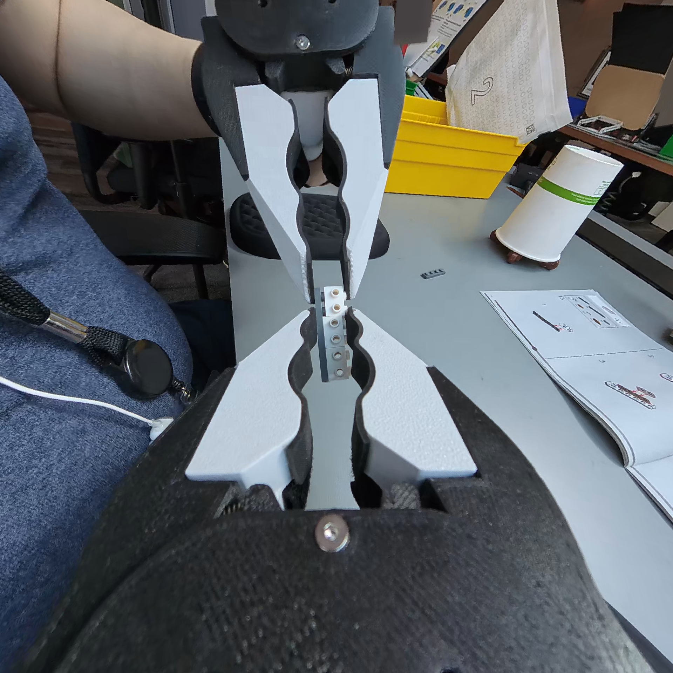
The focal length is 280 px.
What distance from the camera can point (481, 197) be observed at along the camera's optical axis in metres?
0.53

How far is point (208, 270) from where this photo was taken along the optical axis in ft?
4.41

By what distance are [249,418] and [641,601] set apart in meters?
0.23

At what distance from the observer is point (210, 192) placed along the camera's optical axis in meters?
0.97

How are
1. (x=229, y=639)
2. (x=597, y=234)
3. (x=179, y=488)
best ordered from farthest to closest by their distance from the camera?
1. (x=597, y=234)
2. (x=179, y=488)
3. (x=229, y=639)

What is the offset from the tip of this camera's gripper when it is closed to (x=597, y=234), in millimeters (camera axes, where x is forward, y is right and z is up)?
(363, 479, 173)

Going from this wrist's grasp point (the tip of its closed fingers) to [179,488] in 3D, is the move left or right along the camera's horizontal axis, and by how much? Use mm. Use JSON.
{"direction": "left", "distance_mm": 32}

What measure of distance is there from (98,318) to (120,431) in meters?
0.06

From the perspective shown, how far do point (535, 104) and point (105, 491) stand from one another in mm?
658

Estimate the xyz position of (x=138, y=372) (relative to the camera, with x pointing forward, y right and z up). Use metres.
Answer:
(0.140, -0.098, -0.018)

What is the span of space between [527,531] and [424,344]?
204mm

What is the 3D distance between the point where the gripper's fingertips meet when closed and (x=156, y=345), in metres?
0.10

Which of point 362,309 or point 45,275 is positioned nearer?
point 45,275

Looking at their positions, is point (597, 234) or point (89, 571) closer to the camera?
point (89, 571)

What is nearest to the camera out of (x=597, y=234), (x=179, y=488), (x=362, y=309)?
(x=179, y=488)

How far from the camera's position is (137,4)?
1.621ft

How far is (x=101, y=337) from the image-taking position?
0.13 metres

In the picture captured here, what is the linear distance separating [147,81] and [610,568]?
1.524ft

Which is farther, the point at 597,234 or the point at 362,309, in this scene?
the point at 597,234

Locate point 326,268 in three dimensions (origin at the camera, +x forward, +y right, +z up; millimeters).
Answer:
(300, -10, 72)

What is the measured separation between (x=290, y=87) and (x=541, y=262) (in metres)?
0.39

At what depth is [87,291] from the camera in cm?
14.8

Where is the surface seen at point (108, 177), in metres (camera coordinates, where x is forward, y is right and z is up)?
(0.947, -0.765, 0.534)

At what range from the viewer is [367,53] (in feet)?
0.43

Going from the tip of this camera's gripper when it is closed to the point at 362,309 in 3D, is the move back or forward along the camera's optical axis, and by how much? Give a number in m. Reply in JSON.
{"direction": "forward", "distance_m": 0.115}

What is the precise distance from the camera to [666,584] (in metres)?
0.16

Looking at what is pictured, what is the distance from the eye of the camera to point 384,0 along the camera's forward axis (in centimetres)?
461.5
